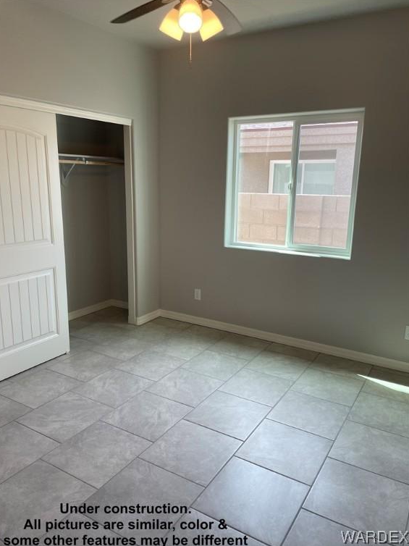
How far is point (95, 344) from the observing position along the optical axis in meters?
3.82

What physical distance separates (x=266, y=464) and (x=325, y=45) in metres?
3.14

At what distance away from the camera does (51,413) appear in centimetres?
269

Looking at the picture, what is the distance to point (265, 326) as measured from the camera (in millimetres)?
4011

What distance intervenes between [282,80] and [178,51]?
113cm

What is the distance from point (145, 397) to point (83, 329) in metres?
1.56

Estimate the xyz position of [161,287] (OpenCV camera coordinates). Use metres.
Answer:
(-0.49, 0.17, 4.58)

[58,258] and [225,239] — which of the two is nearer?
[58,258]

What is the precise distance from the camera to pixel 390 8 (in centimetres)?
294

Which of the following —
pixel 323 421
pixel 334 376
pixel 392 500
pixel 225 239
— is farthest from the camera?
pixel 225 239

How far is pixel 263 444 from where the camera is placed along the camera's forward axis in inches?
95.8

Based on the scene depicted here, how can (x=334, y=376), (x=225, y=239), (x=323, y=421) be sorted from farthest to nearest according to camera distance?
(x=225, y=239), (x=334, y=376), (x=323, y=421)

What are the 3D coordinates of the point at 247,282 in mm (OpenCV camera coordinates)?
(426, 91, 4024)

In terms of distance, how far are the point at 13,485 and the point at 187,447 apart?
3.09 ft

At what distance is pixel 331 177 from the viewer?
352 centimetres

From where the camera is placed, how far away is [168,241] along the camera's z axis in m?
4.42

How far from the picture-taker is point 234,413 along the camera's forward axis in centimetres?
274

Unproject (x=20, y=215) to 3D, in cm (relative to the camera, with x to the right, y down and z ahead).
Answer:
(-139, -43, 305)

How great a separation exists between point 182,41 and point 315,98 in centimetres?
138

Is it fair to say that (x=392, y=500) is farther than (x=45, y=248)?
No

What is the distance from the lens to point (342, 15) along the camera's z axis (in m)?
3.08

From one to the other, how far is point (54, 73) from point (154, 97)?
3.96ft

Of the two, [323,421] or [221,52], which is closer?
[323,421]
